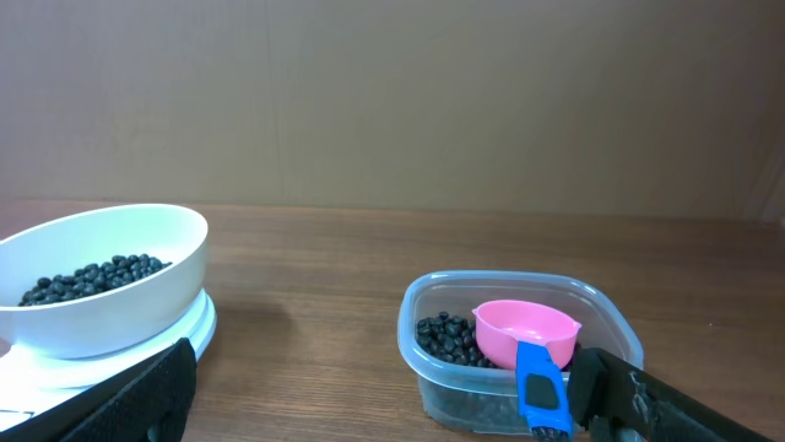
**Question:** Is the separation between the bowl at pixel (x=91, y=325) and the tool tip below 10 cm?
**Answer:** no

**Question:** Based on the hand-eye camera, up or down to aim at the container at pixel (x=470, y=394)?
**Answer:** down

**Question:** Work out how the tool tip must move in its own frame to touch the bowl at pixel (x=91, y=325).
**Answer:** 20.1 cm left, 10.4 cm down, 13.9 cm forward

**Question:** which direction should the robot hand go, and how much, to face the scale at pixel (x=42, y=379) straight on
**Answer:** 24.8 cm left, 15.0 cm down

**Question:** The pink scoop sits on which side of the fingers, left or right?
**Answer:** right

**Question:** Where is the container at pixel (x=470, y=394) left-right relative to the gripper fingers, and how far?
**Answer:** 5.2 cm right

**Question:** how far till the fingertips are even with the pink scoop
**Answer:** approx. 18.4 cm

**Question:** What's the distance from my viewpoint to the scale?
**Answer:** approx. 28.2 cm

